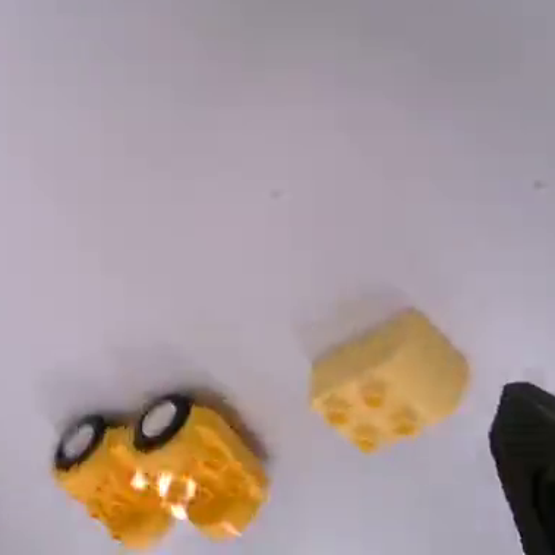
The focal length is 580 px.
Input: The yellow block is to the right of the end effector, true?
Output: yes
Input: Quick check: fingertips to the yellow block, along the approach axis, how far in cm? Roughly is fine. Leave out the unit.
Output: 8
